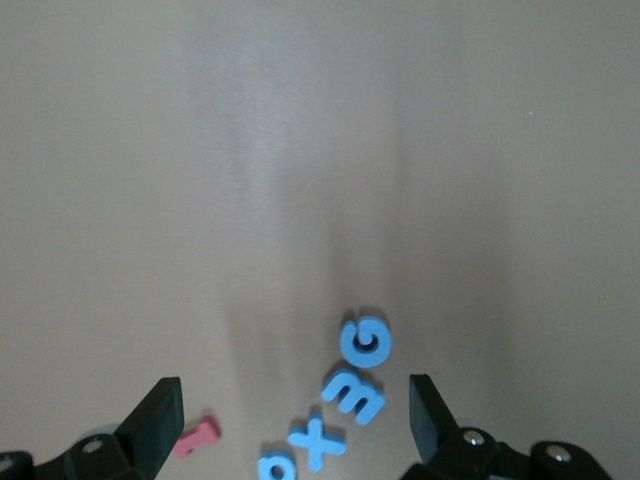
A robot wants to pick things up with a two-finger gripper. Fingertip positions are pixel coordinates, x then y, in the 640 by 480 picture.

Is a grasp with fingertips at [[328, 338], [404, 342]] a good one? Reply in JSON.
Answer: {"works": true}

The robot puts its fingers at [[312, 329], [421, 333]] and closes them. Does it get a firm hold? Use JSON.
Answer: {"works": true}

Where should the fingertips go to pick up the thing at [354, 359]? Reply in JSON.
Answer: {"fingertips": [[325, 348], [406, 332]]}

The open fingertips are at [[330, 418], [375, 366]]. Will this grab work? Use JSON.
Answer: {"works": false, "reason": "blocked"}

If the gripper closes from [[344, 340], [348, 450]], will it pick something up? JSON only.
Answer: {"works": false, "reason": "slips"}

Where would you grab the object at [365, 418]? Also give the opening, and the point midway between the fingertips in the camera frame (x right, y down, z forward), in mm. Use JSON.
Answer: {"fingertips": [[301, 369], [402, 415]], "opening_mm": 74, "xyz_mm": [20, 98, 251]}

